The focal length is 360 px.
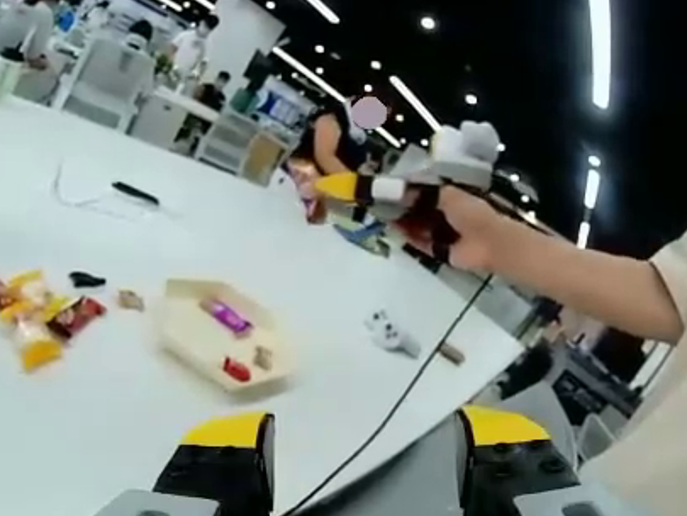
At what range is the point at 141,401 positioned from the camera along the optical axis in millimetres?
302

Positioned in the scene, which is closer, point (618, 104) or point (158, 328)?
point (158, 328)

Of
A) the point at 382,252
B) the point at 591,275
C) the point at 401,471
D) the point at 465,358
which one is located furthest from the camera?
the point at 382,252

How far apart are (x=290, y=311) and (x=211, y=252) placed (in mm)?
201

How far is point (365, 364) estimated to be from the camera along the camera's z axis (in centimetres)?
65.6

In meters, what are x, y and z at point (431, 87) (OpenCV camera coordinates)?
(1.241, -2.418, 4.611)

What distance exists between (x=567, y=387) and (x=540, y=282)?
9.819ft

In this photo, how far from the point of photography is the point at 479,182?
0.356m

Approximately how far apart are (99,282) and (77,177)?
349 millimetres

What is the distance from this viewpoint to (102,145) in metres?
0.807

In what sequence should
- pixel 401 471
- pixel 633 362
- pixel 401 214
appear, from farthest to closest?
1. pixel 633 362
2. pixel 401 471
3. pixel 401 214

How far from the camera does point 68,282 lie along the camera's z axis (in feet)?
1.179

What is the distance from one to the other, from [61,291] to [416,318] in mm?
952

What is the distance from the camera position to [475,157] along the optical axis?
1.174 feet

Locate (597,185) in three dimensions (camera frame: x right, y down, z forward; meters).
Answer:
(3.227, -0.890, 3.686)

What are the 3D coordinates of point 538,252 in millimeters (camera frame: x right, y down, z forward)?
(189, -4, 314)

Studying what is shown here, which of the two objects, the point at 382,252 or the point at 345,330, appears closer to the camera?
the point at 345,330

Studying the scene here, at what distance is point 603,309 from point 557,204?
5389 millimetres

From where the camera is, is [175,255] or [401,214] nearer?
[401,214]

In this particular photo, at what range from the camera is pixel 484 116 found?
14.430 ft

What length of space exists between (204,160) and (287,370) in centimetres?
297.9

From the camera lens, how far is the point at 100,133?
2.873ft

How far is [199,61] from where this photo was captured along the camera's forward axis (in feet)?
11.426
